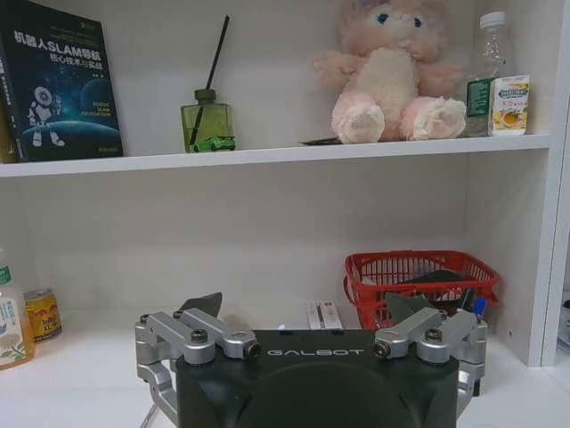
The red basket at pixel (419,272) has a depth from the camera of 70.5 cm.
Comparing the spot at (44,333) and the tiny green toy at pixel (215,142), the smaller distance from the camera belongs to the tiny green toy at pixel (215,142).
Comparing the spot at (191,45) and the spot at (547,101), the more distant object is the spot at (191,45).
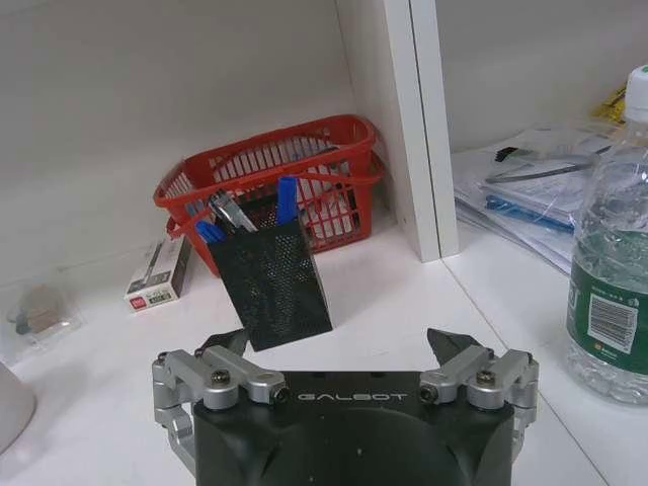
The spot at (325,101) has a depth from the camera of 51.1 cm.
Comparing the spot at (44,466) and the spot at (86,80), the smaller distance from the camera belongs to the spot at (44,466).
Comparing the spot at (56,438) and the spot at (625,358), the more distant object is the spot at (56,438).
